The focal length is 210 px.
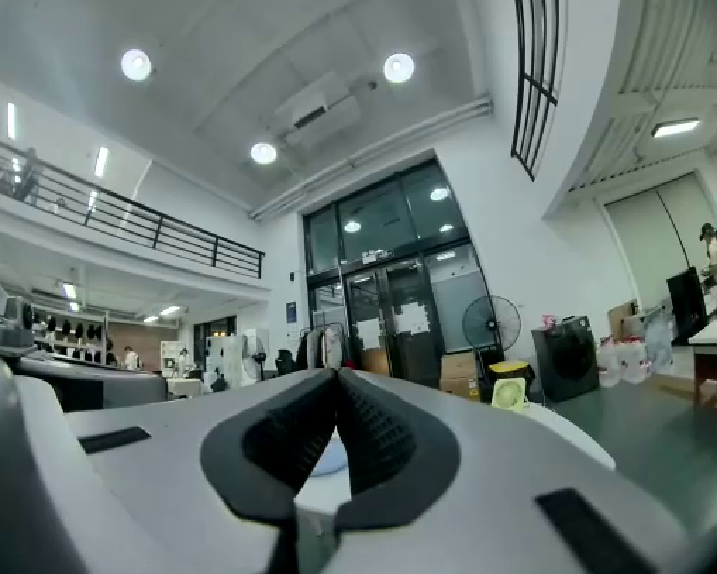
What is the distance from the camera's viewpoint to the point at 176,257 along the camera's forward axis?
3490mm

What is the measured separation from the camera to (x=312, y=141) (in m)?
4.56

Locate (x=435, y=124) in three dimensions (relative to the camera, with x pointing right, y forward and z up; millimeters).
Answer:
(1890, 4114, 3727)

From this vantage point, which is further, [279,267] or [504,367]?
[279,267]

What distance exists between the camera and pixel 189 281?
12.552 ft

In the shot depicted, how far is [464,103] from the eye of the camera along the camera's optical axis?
3909mm

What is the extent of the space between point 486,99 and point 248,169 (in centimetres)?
673.2

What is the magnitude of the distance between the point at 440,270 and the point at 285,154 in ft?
16.57

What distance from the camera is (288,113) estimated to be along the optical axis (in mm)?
3858

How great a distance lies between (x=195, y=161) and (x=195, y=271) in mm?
3348

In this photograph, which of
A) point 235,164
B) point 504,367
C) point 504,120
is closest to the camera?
point 504,367

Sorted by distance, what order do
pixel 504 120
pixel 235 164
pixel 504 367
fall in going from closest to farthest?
pixel 504 367, pixel 504 120, pixel 235 164

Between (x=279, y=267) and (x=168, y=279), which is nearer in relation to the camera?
(x=168, y=279)

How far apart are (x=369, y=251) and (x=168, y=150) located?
5.96 metres

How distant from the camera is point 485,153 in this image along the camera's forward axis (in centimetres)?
391.3

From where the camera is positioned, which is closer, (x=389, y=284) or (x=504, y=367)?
(x=504, y=367)

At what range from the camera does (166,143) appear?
3.57 meters

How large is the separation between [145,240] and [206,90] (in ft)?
12.18

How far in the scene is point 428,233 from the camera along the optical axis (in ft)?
15.03

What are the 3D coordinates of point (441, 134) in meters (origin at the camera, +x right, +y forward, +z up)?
(2.128, 4.420, 3.694)

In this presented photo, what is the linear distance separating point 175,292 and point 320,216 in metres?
4.55

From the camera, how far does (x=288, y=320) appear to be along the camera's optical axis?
5.43m

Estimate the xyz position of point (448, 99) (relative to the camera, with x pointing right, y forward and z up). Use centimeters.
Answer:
(237.4, 407.3, 460.8)
